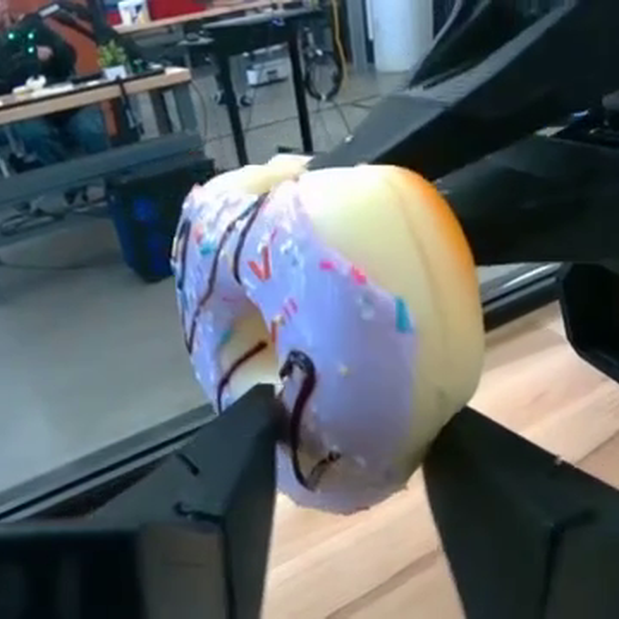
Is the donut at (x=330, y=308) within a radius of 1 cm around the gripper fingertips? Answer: No.
